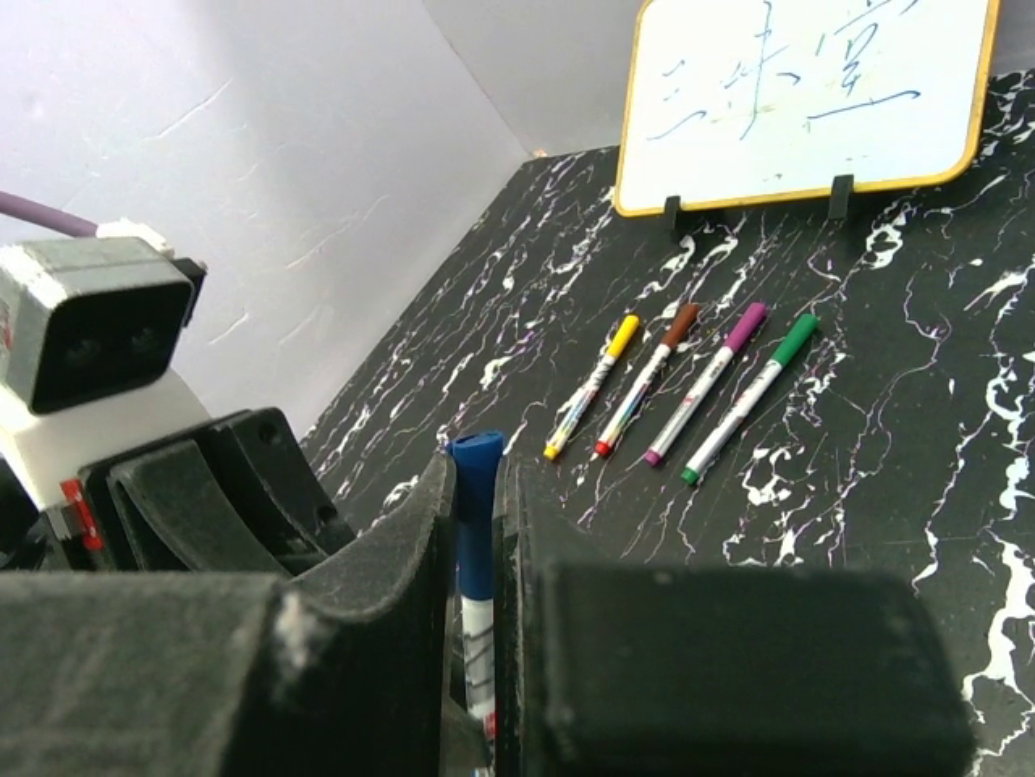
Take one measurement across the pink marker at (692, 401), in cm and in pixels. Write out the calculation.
Actual size ≈ 14.2 cm
Edges: (649, 462), (762, 304)
Size in pixels = √((762 − 649)² + (462 − 304)²) = 194 px
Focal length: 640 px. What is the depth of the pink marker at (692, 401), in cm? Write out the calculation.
Depth = focal length × actual size / size in pixels = 640 × 14.2 / 194 = 46.8 cm
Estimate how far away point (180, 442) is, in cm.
18.8
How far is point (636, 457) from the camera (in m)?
0.45
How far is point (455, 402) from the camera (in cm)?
63.2
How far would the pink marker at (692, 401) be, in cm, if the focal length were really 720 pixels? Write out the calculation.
Depth = focal length × actual size / size in pixels = 720 × 14.2 / 194 = 52.7 cm
